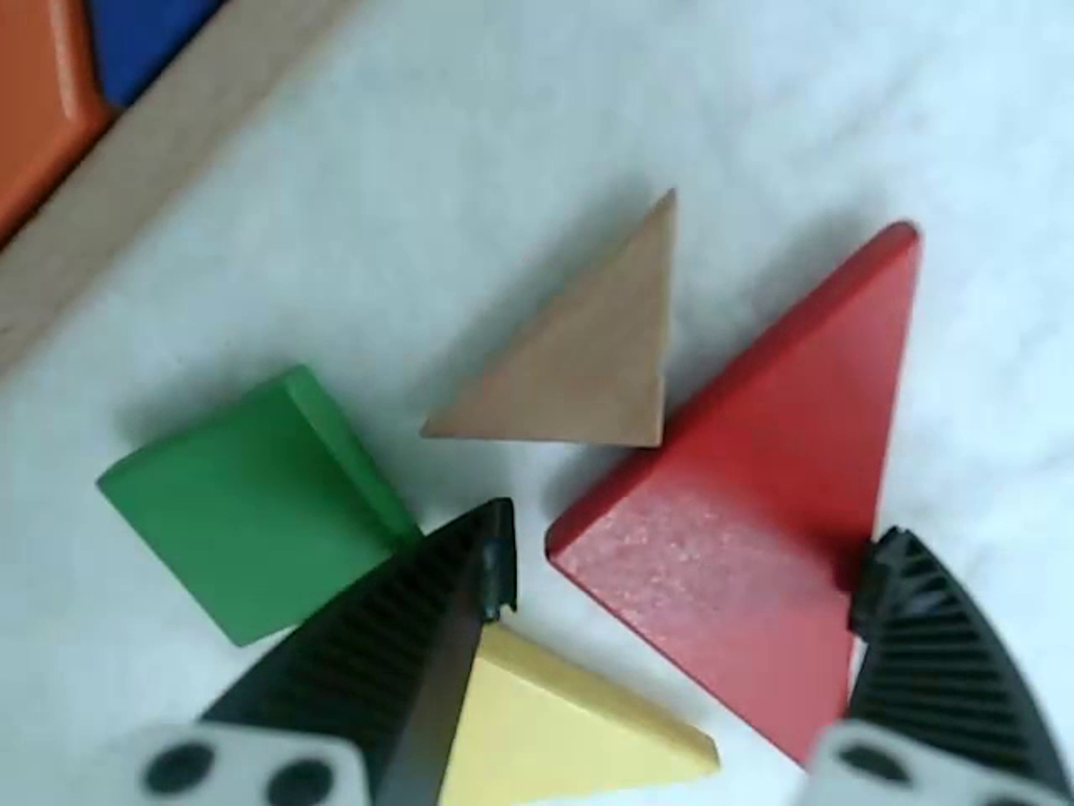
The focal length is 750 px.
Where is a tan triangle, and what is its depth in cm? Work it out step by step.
Location: (579, 345)
Edge pixels: (543, 307), (661, 433)
Apparent size = √((661 − 543)² + (433 − 307)²) = 173 px
Actual size ≈ 2.3 cm
Depth = focal length × actual size ÷ apparent size = 750 × 2.3 ÷ 173 = 10.0 cm
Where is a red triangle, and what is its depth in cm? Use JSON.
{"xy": [755, 506], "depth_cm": 10.7}
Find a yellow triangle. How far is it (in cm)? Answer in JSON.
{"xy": [554, 731], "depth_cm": 12.3}
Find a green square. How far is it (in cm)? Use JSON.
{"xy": [254, 506], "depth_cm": 10.8}
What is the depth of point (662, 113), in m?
0.10
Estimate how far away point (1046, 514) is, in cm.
11.6
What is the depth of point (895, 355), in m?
0.10
